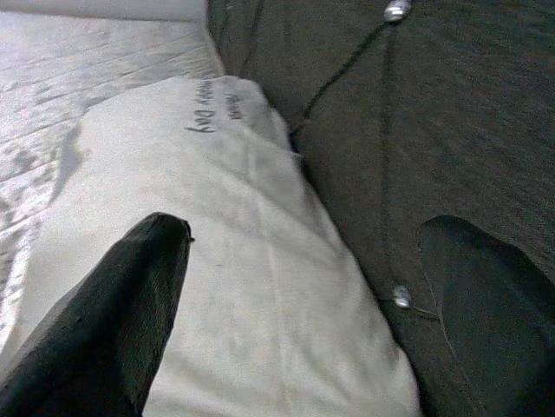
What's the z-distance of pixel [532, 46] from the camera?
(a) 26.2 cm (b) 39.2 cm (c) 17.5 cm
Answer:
c
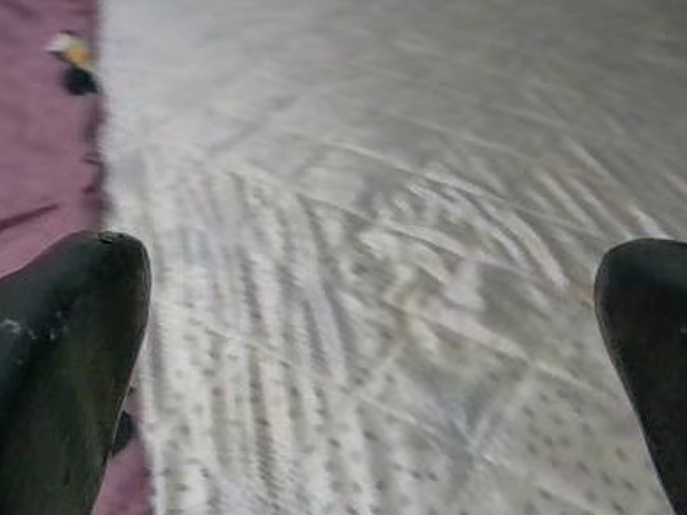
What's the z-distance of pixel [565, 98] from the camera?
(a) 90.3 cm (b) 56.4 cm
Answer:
a
